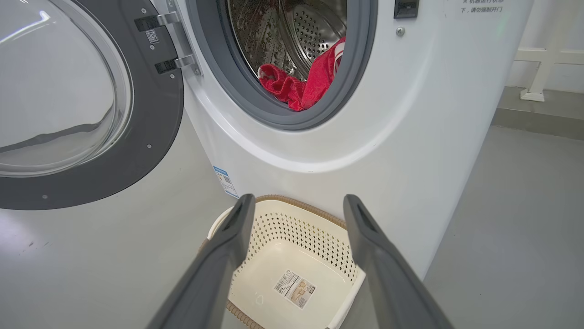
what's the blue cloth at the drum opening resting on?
The cloth is red, not blue, and it's resting on the lower rim of the drum opening.
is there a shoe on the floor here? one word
No
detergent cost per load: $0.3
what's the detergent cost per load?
Detergent costs $0.3 per load.
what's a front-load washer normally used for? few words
Washing clothes
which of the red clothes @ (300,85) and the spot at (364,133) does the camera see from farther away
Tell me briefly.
The red clothes @ (300,85) is farther.
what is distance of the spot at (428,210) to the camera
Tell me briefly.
Approximately 30.8 cm.
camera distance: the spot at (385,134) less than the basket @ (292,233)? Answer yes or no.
yes
